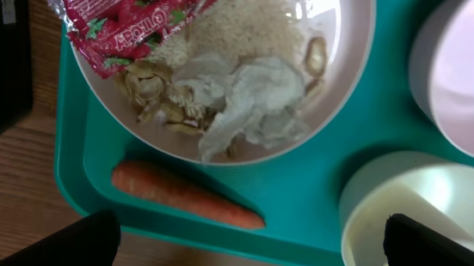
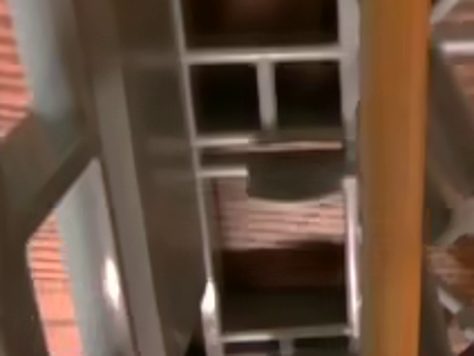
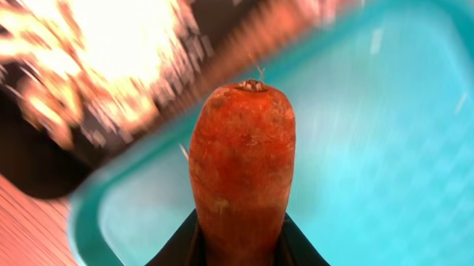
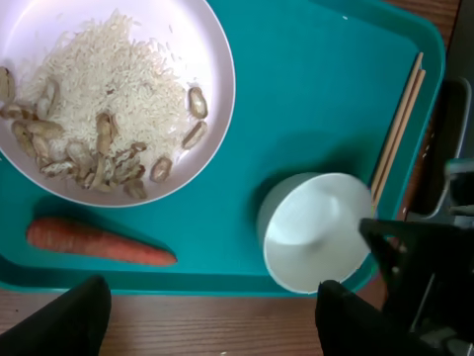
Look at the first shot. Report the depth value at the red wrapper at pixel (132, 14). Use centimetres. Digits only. 15.2
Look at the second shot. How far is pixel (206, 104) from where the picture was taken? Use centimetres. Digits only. 16.2
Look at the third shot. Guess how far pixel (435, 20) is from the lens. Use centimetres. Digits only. 15.3
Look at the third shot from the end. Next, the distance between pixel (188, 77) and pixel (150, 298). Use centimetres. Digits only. 4.7
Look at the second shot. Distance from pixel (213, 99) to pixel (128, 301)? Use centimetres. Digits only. 5.1
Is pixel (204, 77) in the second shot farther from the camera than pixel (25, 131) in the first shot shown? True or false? False
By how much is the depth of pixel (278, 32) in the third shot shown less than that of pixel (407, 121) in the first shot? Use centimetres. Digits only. 4.8
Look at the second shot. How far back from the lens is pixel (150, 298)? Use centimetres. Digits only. 13.2
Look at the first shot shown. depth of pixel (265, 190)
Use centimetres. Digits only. 23.6
